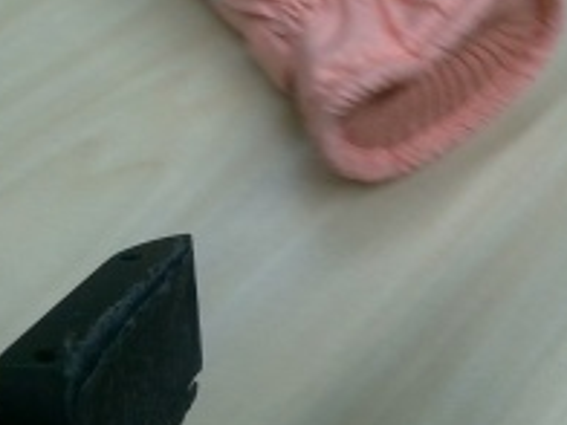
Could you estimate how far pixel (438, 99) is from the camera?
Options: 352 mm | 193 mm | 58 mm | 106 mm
193 mm
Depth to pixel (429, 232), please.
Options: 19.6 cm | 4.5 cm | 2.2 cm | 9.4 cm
19.6 cm
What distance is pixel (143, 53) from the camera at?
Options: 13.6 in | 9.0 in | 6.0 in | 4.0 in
9.0 in
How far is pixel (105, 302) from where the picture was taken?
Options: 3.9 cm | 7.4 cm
7.4 cm
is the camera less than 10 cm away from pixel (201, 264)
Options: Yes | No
No
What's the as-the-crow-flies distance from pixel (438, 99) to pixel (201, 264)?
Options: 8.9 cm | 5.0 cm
8.9 cm
